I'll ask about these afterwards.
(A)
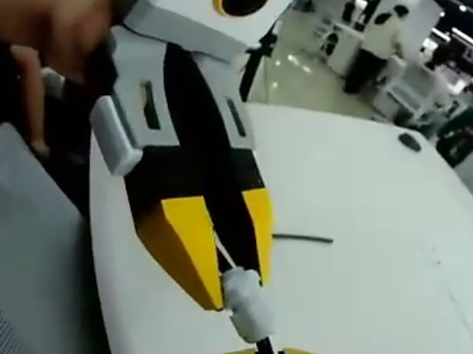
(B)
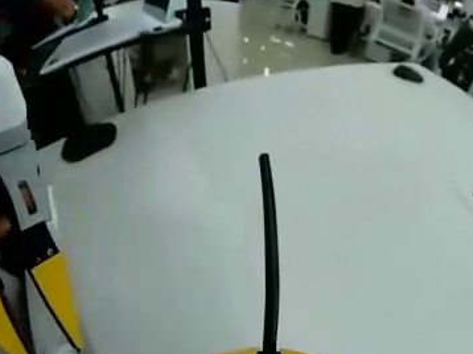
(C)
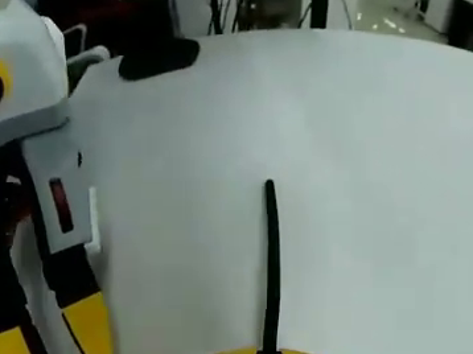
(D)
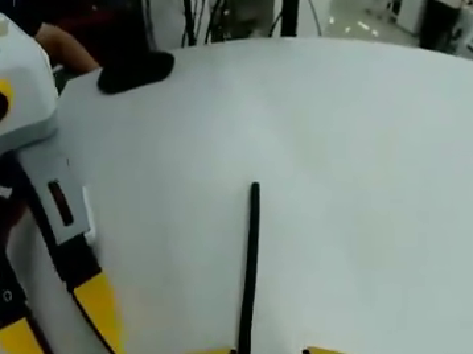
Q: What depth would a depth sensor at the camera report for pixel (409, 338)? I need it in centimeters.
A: 12.3 cm
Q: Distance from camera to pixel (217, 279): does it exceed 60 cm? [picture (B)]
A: no
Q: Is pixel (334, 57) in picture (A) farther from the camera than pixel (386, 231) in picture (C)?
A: yes
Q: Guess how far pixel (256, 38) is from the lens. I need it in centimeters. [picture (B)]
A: 350.2 cm
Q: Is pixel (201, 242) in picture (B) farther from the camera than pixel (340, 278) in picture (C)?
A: yes
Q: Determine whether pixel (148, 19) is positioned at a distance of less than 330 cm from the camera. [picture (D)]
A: yes
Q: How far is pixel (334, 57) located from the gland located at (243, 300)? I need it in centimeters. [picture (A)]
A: 425.2 cm
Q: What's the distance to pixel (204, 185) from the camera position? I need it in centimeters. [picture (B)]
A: 34.3 cm
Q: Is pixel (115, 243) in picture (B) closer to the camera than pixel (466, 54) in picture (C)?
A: yes
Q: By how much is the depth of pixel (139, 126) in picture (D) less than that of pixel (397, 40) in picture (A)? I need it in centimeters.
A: 236.8 cm
